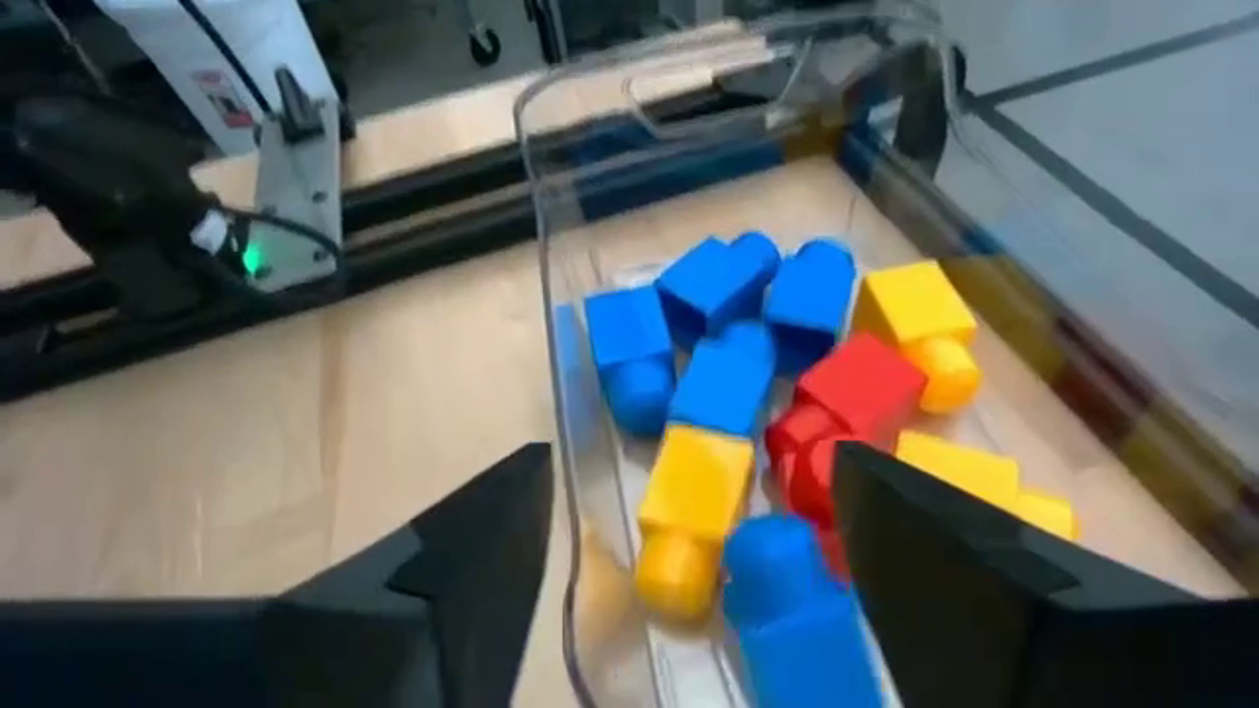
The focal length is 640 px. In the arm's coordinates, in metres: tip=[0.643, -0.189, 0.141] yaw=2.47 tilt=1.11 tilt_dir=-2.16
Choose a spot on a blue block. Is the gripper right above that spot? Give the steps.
Blue block: pixel (797, 614)
Spot straight below the gripper: (727, 686)
Gap right in the picture ≈ 0.021 m
Gap up in the picture ≈ 0.003 m
Picture right, in the arm's axes = (cos(yaw), sin(yaw)) = (cos(2.47), sin(2.47)) = (-0.783, 0.622)
Picture up, in the arm's axes = (-sin(yaw), cos(yaw)) = (-0.622, -0.783)
Move = gap right × picture right + gap up × picture up = 0.021 × (-0.783, 0.622) + 0.003 × (-0.622, -0.783) = (-0.018, 0.011) m
New position = tip + move = (0.643, -0.189) + (-0.018, 0.011) = (0.625, -0.178) m
Length of the move = √((-0.018)² + 0.011²) = 0.021 m
Lined up (within 0.02 m)? 0.021 ≥ 0.02, so no
